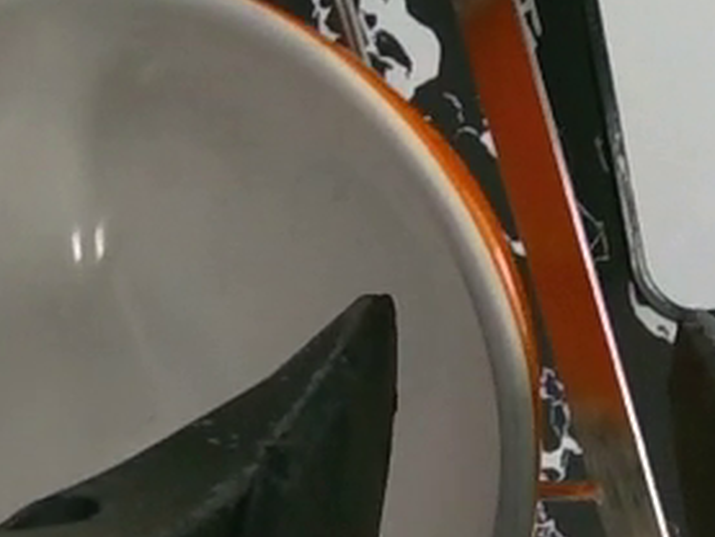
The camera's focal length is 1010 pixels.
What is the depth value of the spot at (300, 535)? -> 10 centimetres
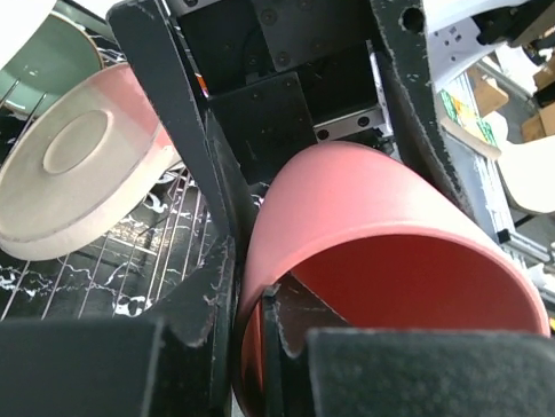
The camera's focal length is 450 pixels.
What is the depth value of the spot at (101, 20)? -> 58 centimetres
